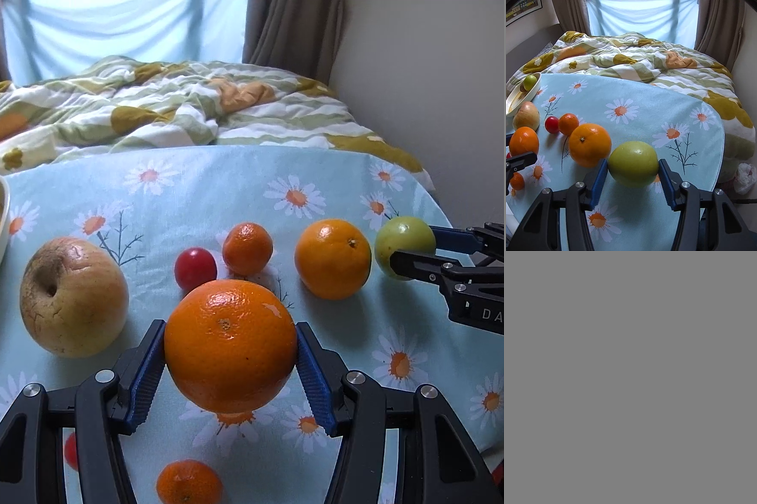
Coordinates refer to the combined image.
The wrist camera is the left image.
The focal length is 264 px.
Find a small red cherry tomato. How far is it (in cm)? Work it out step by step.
Pixel: (195, 269)
Endpoints: (175, 277), (213, 257)
Size in pixels = √((213 − 175)² + (277 − 257)²) = 43 px
Physical size ≈ 2.8 cm
Distance from the camera = focal length × physical size ÷ size in pixels = 264 × 2.8 ÷ 43 = 17.2 cm
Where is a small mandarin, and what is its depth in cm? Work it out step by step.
Pixel: (247, 248)
Endpoints: (225, 238), (268, 262)
Size in pixels = √((268 − 225)² + (262 − 238)²) = 49 px
Physical size ≈ 3.3 cm
Distance from the camera = focal length × physical size ÷ size in pixels = 264 × 3.3 ÷ 49 = 17.8 cm
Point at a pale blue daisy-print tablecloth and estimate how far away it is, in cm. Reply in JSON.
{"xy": [191, 198], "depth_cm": 23.3}
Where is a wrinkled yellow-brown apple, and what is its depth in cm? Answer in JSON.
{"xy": [74, 297], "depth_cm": 11.2}
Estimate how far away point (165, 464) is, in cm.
11.9
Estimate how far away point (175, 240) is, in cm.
20.7
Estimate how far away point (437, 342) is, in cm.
17.5
